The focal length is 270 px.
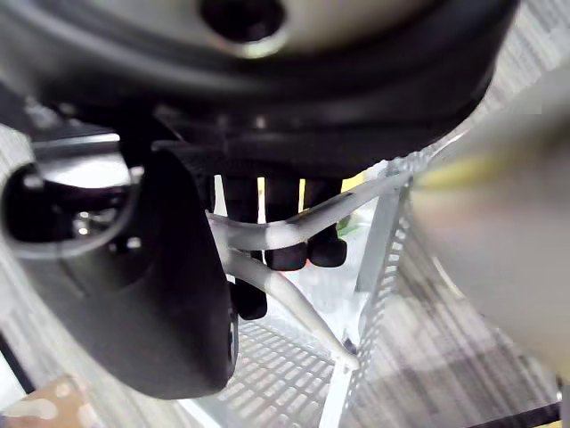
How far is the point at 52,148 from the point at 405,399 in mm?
735

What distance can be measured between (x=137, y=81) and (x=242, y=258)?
0.063m

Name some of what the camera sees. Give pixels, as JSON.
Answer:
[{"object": "white handles", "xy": [356, 199]}]

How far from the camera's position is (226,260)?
0.296 feet

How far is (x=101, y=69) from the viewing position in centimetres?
3.8

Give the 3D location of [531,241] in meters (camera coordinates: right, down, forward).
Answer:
(0.081, 0.008, 0.090)

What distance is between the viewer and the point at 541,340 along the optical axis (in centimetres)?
9.4

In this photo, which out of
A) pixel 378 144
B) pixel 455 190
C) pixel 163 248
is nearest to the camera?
pixel 163 248

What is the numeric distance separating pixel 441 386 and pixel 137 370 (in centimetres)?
69.7

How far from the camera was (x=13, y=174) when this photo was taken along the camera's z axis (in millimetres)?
43

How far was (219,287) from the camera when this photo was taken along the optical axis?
65 millimetres

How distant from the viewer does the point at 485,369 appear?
0.543 metres

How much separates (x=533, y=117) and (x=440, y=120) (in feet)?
0.236

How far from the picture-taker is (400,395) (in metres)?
0.583

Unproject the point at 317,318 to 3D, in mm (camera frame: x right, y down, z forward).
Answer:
(12, 45, 119)

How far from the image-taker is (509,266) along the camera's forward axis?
0.098 metres

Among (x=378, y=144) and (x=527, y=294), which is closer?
(x=378, y=144)

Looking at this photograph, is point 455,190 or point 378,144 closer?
point 378,144
